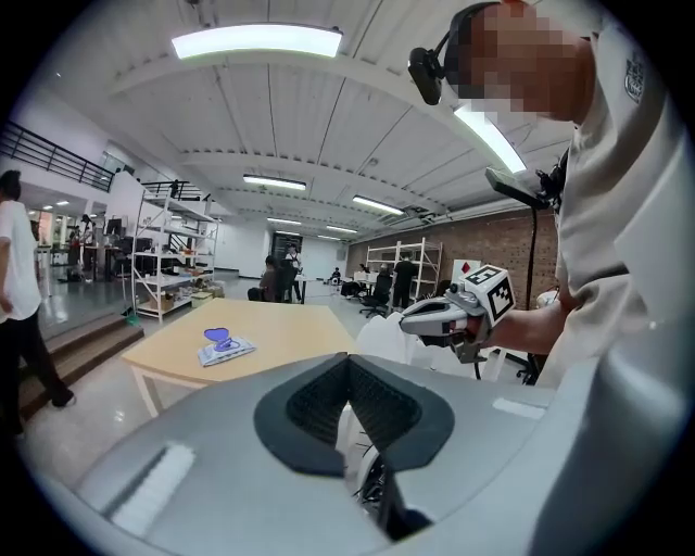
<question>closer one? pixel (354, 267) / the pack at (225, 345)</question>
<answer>the pack at (225, 345)</answer>
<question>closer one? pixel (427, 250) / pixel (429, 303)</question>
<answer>pixel (429, 303)</answer>
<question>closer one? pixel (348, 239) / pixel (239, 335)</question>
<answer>pixel (239, 335)</answer>
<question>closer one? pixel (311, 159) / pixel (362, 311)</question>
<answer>pixel (311, 159)</answer>
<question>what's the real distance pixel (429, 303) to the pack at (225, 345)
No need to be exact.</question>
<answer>approx. 0.7 m</answer>
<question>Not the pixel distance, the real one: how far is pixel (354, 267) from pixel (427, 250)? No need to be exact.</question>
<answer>approx. 2.7 m</answer>
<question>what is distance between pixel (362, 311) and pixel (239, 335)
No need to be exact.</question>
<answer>approx. 3.7 m</answer>
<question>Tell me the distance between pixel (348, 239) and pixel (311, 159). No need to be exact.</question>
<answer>approx. 3.7 m</answer>
